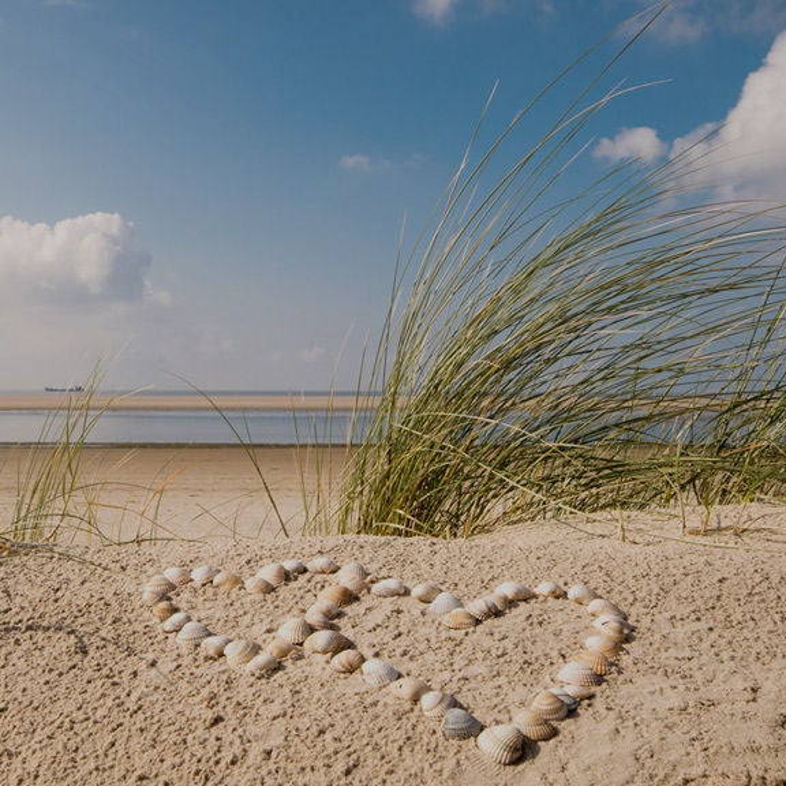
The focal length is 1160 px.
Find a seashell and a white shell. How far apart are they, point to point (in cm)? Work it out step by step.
Seashell: at (326, 643), depth ≈ 86.6 cm
White shell: at (501, 743), depth ≈ 76.5 cm
Difference in the image plane ≈ 12.8 cm
Depth difference = 86.6 − 76.5 = 10.1 cm
Straight-line distance = √(difference in the image plane² + depth difference²) = √(12.8² + 10.1²) = 16.3 cm
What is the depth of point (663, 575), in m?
0.969
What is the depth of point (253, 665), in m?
0.853
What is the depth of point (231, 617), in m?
0.929
